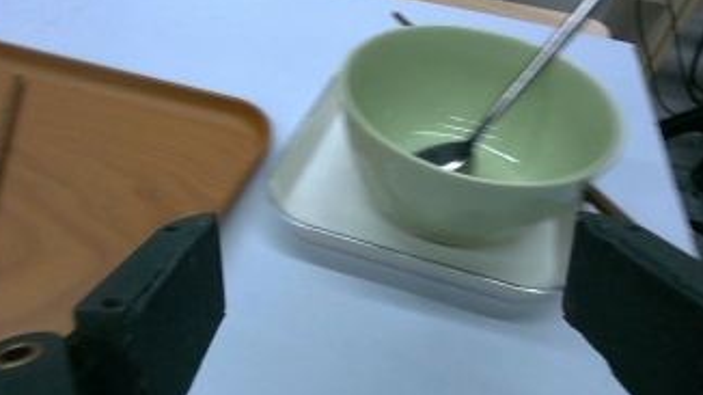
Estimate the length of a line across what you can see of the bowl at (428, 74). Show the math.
True span ~ 10.9 cm
Edges: (348, 135), (622, 135)
Span in the image = 622 - 348 = 274 px
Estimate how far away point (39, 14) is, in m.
0.35
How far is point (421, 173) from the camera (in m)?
0.17
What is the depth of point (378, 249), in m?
0.20
